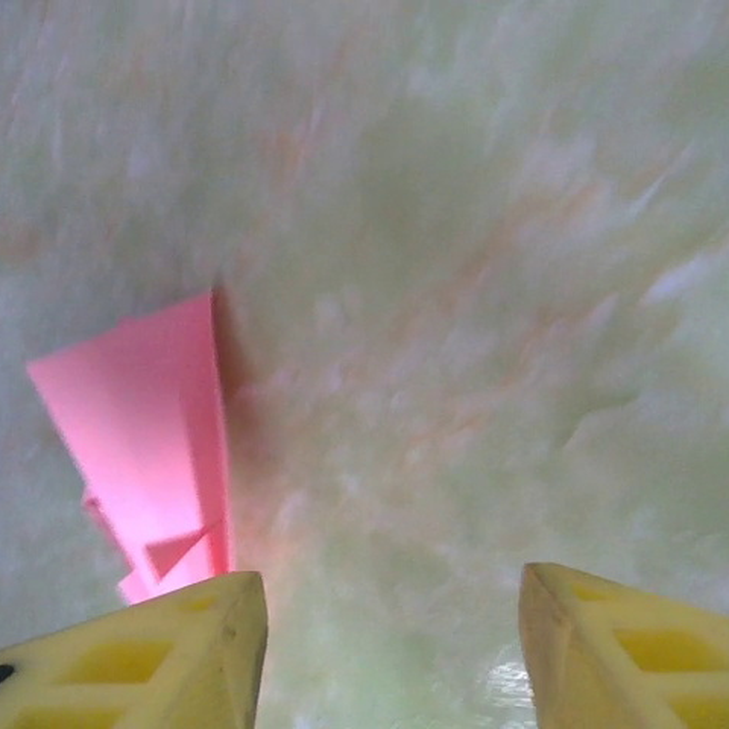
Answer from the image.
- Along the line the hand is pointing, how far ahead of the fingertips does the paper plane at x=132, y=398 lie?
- About 0.145 meters, forward only.
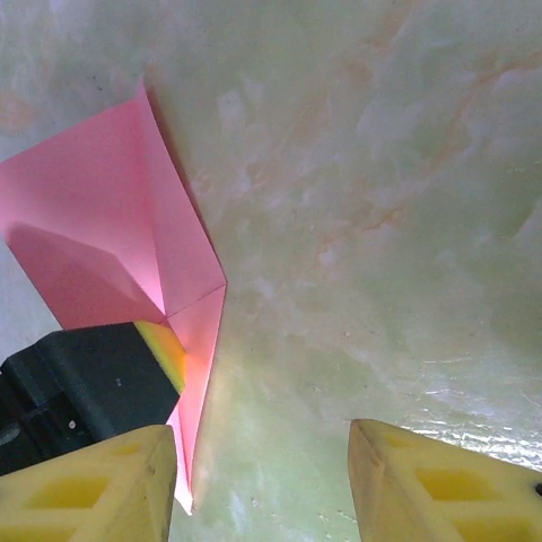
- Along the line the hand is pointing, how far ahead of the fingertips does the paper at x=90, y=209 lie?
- About 0.134 meters, forward only.
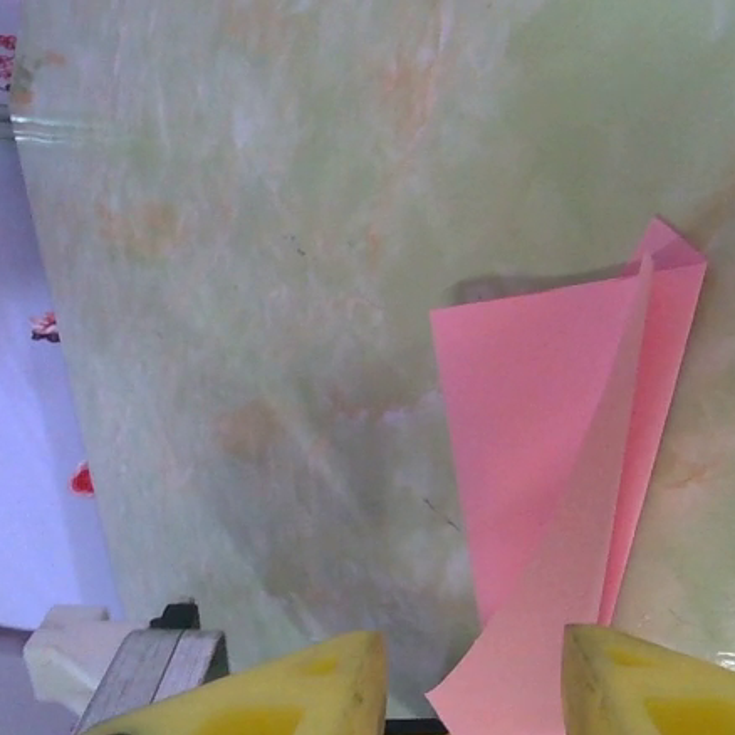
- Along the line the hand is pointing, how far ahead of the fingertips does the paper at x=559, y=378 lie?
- About 0.079 meters, forward only.
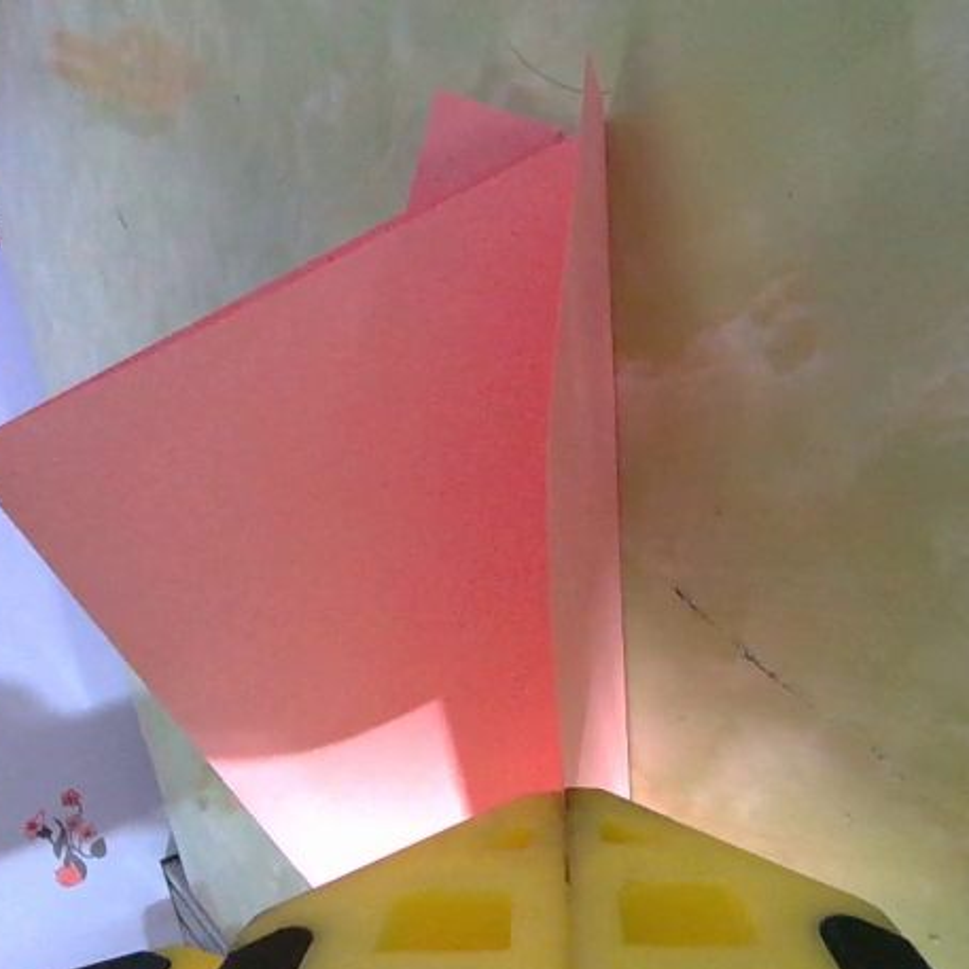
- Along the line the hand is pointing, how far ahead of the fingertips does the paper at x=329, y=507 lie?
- About 0.049 meters, forward only.
